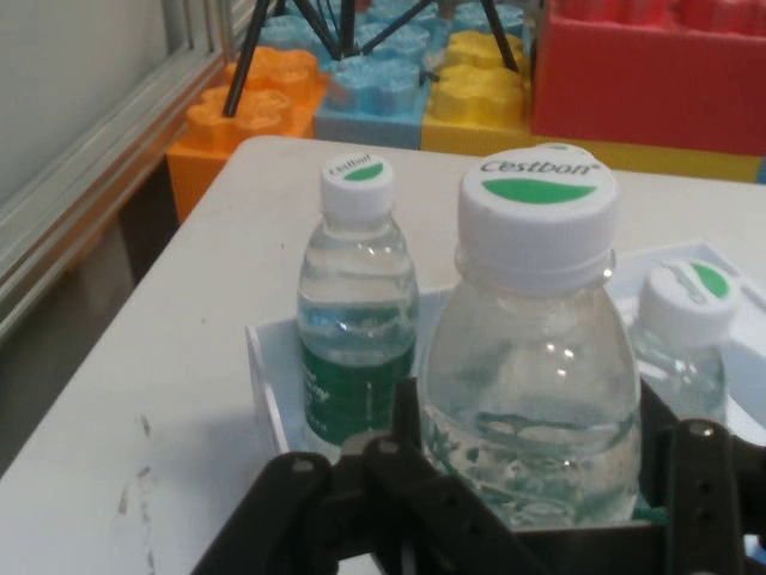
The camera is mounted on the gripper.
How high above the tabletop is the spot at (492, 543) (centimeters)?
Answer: 24.9 cm.
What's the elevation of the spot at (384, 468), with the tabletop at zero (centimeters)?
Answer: 23.4 cm.
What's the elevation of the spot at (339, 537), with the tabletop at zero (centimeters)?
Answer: 22.1 cm.
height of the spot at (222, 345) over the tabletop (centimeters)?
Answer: 0.0 cm.
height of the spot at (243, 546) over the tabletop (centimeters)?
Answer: 24.0 cm.
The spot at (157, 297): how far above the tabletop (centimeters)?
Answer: 0.0 cm.
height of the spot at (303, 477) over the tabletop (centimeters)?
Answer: 23.2 cm.
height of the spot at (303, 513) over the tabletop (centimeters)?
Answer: 23.2 cm.
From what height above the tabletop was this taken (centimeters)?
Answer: 33.6 cm.
